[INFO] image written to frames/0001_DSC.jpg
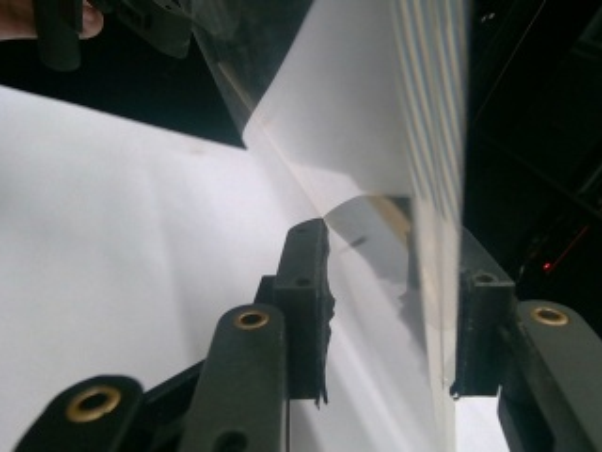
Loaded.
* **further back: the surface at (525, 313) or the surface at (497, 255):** surface at (497, 255)
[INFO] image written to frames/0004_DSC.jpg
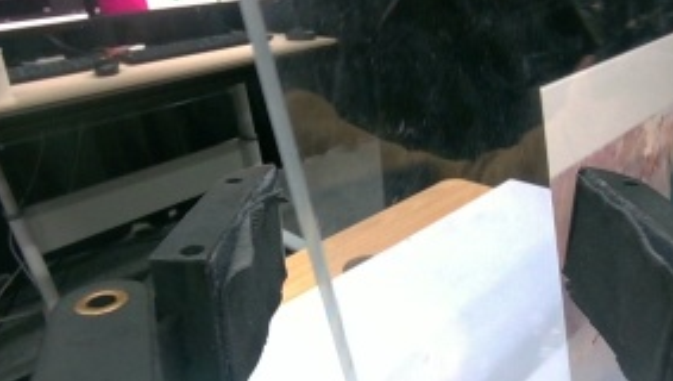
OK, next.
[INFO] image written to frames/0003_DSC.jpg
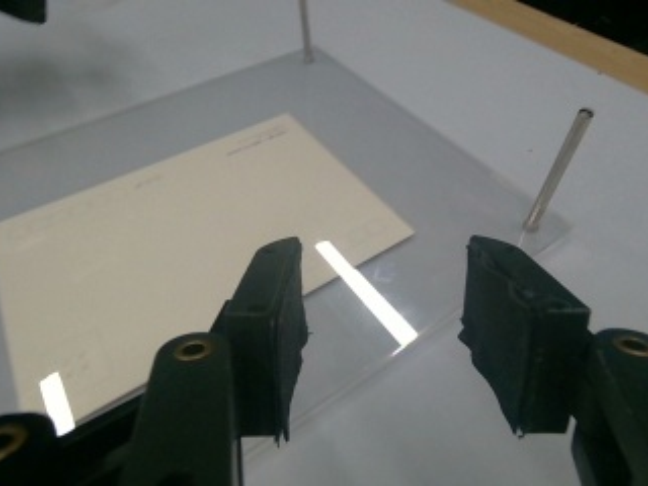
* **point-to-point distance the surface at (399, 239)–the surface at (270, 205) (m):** 0.074
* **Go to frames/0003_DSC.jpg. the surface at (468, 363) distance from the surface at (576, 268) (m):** 0.079
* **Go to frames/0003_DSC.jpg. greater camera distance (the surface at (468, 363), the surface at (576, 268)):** surface at (576, 268)
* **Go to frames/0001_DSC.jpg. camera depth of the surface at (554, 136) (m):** 1.363
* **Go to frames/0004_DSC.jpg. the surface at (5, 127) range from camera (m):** 0.969
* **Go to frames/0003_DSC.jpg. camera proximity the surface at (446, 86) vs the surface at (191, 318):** surface at (191, 318)
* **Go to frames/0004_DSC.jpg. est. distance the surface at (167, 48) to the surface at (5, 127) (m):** 0.666
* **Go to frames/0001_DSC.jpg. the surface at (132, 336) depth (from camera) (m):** 0.279
